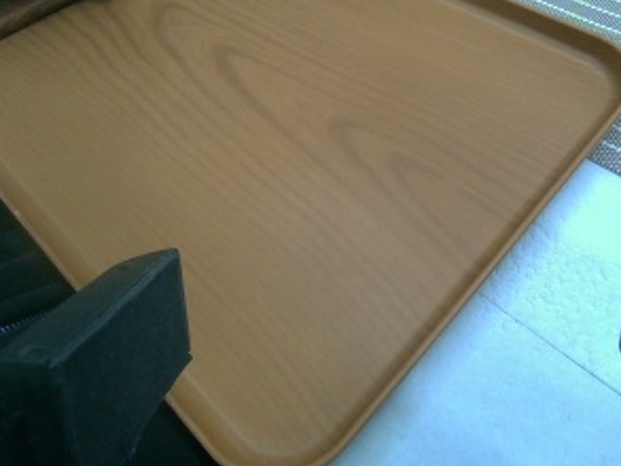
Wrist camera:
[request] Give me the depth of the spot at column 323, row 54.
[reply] The depth is 10.6in.
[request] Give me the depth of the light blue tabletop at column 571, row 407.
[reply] The depth is 6.2in.
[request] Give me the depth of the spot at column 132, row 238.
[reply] The depth is 9.1in.
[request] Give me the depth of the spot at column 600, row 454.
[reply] The depth is 5.9in.
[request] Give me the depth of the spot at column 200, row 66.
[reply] The depth is 11.3in.
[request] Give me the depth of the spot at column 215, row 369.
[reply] The depth is 7.5in.
